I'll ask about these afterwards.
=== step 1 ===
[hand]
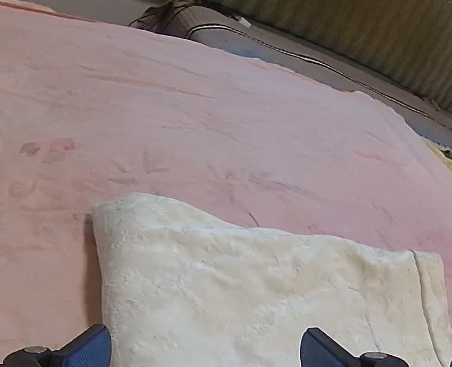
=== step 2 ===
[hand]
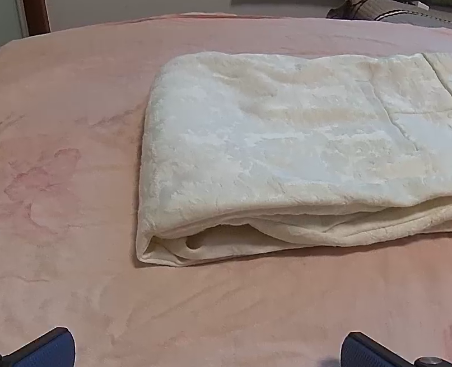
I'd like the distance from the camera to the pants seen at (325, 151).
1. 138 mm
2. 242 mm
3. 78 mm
2. 242 mm
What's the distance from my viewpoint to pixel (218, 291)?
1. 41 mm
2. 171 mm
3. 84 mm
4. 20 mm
2. 171 mm
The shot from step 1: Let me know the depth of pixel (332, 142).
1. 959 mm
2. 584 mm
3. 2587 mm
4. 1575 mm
2. 584 mm
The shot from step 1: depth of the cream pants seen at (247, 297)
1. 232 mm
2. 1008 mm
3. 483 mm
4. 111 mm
1. 232 mm
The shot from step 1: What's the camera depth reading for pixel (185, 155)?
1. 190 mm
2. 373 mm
2. 373 mm
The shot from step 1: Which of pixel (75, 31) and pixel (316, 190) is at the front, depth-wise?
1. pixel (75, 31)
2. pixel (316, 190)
2. pixel (316, 190)
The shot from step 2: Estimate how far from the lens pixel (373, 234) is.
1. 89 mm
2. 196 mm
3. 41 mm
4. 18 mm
2. 196 mm
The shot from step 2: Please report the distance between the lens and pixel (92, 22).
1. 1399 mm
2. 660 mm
1. 1399 mm
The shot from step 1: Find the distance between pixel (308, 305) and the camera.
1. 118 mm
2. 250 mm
2. 250 mm
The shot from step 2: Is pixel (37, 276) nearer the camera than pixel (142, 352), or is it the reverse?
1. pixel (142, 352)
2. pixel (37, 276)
1. pixel (142, 352)
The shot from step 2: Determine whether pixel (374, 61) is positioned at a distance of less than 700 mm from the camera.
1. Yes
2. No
1. Yes
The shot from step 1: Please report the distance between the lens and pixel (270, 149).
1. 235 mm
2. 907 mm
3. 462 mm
3. 462 mm
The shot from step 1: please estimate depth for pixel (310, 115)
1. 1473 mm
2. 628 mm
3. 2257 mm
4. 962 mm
2. 628 mm
